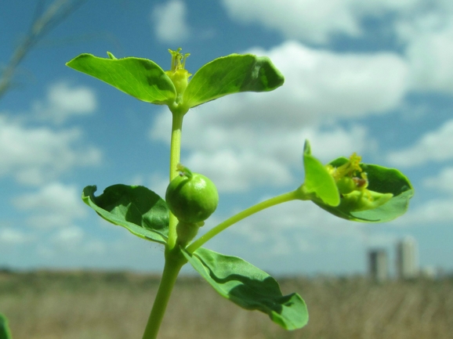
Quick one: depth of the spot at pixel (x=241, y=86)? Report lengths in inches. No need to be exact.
3

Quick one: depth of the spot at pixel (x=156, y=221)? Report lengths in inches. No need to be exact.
3

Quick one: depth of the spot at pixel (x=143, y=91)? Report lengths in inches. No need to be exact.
3

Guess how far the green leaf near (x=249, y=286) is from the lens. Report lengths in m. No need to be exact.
0.06

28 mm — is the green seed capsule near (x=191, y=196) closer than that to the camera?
No.

